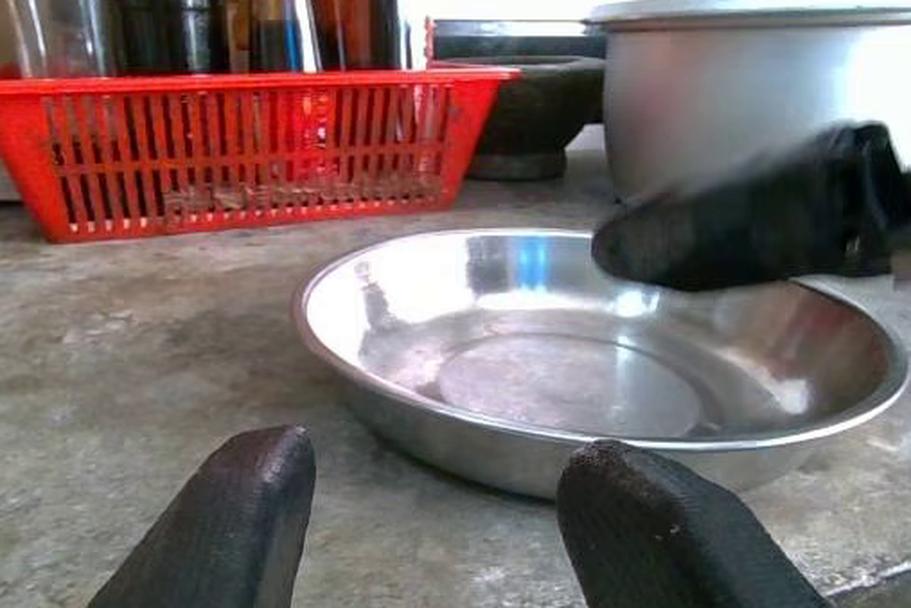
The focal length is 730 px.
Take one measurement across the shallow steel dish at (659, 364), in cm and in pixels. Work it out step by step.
Real size ≈ 13.9 cm
Endpoints: (329, 364), (906, 364)
Size in pixels = 906 − 329 = 577 px
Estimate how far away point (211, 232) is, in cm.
40.4
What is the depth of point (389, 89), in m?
0.394
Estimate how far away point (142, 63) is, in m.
0.392
